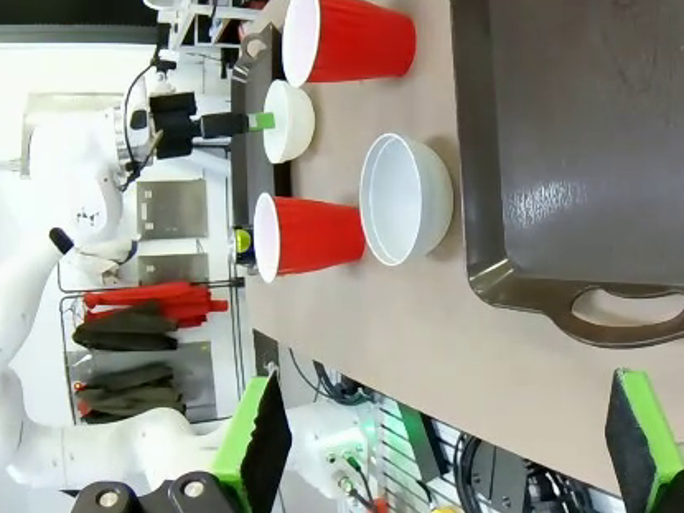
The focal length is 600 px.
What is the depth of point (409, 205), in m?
0.56
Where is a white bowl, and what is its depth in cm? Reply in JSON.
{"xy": [289, 103], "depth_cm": 74.7}
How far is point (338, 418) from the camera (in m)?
1.01
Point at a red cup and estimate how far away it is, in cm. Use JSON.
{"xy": [340, 40], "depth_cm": 49.9}
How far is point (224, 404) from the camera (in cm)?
406.2
